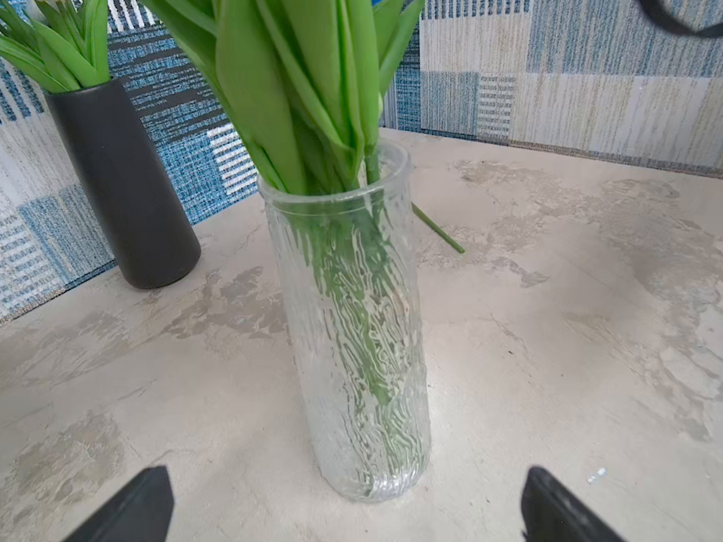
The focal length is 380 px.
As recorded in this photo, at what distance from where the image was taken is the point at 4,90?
0.411 meters

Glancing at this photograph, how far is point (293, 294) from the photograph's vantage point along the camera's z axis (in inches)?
6.79

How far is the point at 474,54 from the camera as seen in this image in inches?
27.78

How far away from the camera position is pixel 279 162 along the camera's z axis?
14.3 cm

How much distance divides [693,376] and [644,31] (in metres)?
0.473

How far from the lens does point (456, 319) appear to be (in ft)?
1.211

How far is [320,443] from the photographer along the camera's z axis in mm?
231

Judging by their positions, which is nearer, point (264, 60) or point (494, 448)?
point (264, 60)

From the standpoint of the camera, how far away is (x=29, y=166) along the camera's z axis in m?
0.447

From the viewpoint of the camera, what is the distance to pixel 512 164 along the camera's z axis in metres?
0.620

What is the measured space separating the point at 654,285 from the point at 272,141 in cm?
39.8

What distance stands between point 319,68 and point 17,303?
0.570 metres

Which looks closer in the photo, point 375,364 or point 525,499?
point 525,499

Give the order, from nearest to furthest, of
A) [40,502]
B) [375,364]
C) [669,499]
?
1. [375,364]
2. [669,499]
3. [40,502]

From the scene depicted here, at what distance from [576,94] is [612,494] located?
0.588 metres

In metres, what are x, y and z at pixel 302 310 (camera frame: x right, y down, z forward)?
(-0.028, 0.017, 0.174)

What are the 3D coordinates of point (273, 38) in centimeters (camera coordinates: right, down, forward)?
(-2.7, -6.5, 11.3)

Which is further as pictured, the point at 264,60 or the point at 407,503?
the point at 407,503

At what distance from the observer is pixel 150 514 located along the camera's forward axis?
8.0cm

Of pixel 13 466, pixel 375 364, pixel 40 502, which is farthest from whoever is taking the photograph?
pixel 13 466

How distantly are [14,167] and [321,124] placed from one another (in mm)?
514

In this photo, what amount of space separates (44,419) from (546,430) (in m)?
0.416

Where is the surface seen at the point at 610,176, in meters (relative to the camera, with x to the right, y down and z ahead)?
(0.349, -0.124, 0.554)
